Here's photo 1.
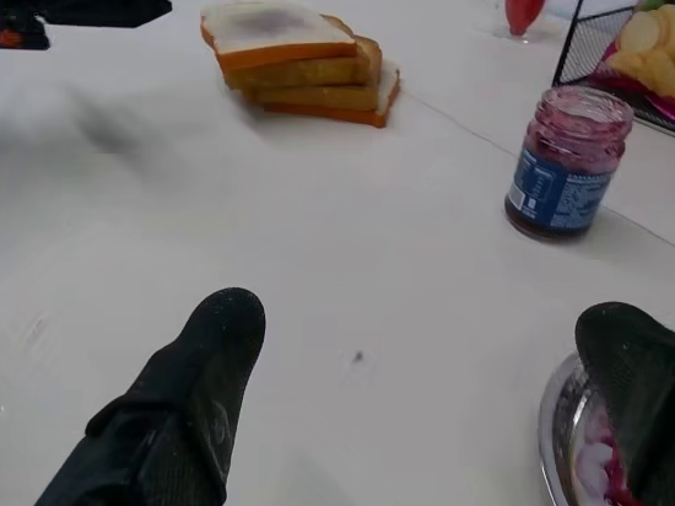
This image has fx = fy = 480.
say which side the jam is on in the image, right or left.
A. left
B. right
B. right
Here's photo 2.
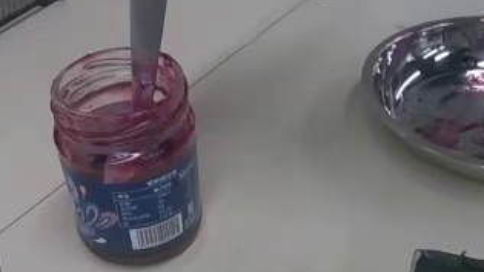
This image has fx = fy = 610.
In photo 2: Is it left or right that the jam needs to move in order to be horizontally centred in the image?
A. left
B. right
B. right
